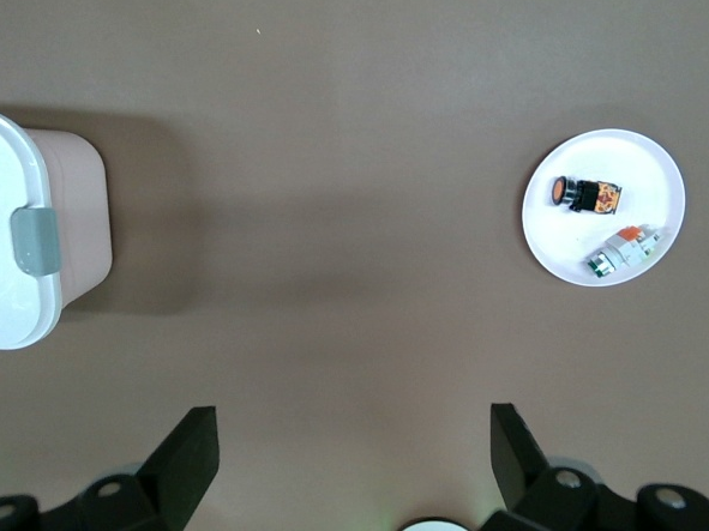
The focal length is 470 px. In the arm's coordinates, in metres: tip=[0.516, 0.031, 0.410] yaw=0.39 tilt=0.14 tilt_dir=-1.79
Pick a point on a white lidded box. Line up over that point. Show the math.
White lidded box: pixel (32, 245)
Spot straight below the gripper: (398, 217)
Offset right in the image ≈ -0.339 m
Offset up in the image ≈ 0.000 m
Image right, in the arm's axes = (cos(yaw), sin(yaw)) = (cos(0.39), sin(0.39)) = (0.925, 0.380)
Image up, in the arm's axes = (-sin(yaw), cos(yaw)) = (-0.380, 0.925)
Move = offset right · image right + offset up · image up = -0.339 · (0.925, 0.380) + 0.000 · (-0.380, 0.925) = (-0.314, -0.129) m
New position = tip + move = (0.516, 0.031) + (-0.314, -0.129) = (0.202, -0.098) m
Distance to move = √((-0.314)² + (-0.129)²) = 0.339 m
Already lined up (within 0.02 m)? 0.339 ≥ 0.02, so no
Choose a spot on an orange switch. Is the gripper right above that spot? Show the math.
Orange switch: pixel (581, 193)
Spot straight below the gripper: (398, 217)
Offset right in the image ≈ 0.206 m
Offset up in the image ≈ 0.032 m
Image right, in the arm's axes = (cos(yaw), sin(yaw)) = (cos(0.39), sin(0.39)) = (0.925, 0.380)
Image up, in the arm's axes = (-sin(yaw), cos(yaw)) = (-0.380, 0.925)
Move = offset right · image right + offset up · image up = 0.206 · (0.925, 0.380) + 0.032 · (-0.380, 0.925) = (0.178, 0.108) m
New position = tip + move = (0.516, 0.031) + (0.178, 0.108) = (0.694, 0.139) m
Distance to move = √(0.178² + 0.108²) = 0.208 m
Lined up (within 0.02 m)? 0.208 ≥ 0.02, so no
